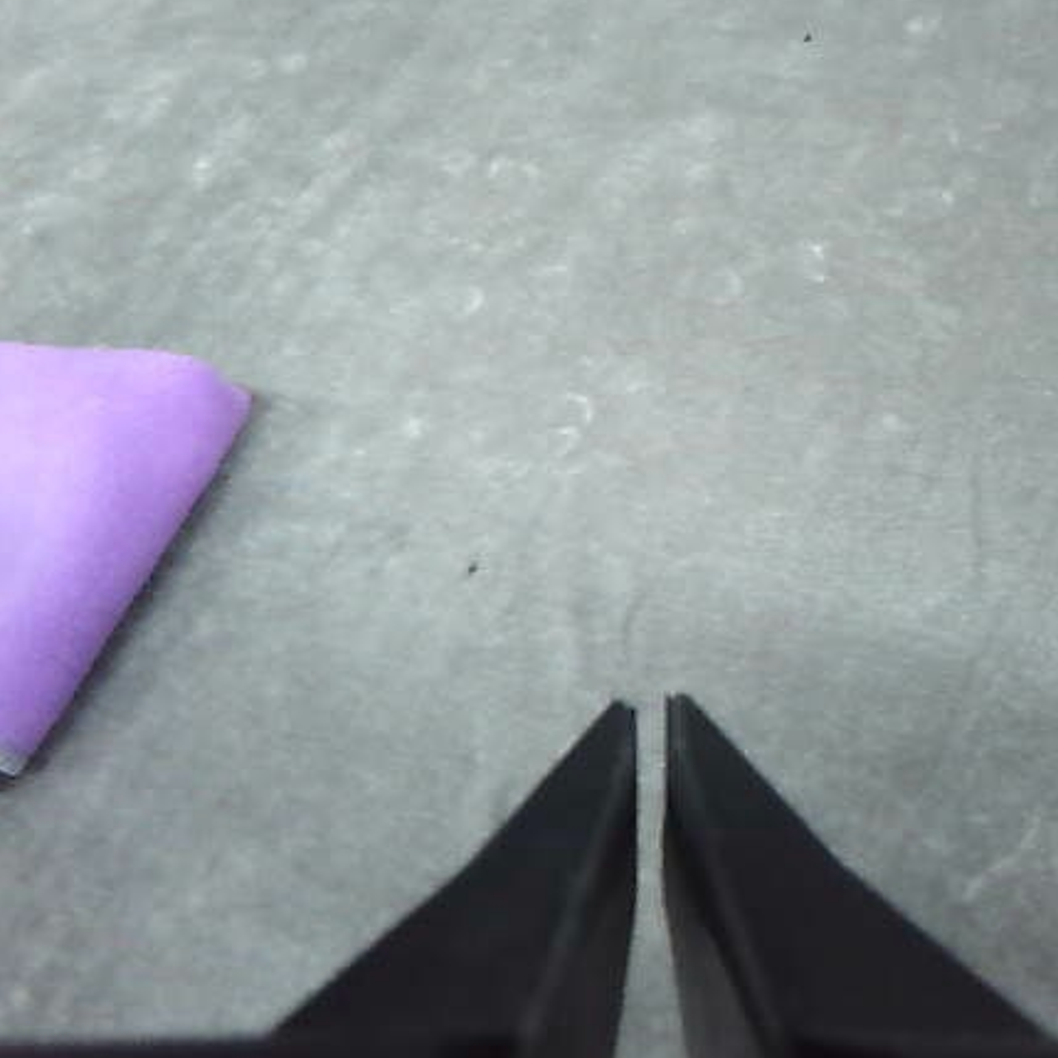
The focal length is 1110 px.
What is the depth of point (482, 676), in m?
0.277
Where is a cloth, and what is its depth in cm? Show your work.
Location: (20, 479)
Edges: (19, 771), (47, 348)
Size in the image = sqrt((47 - 19)^2 + (771 - 348)^2) = 424 px
Real size: about 12.1 cm
Distance = focal length * real size / size in the image = 1110 * 12.1 / 424 = 31.7 cm
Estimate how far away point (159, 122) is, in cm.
45.8
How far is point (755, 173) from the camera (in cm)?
37.1
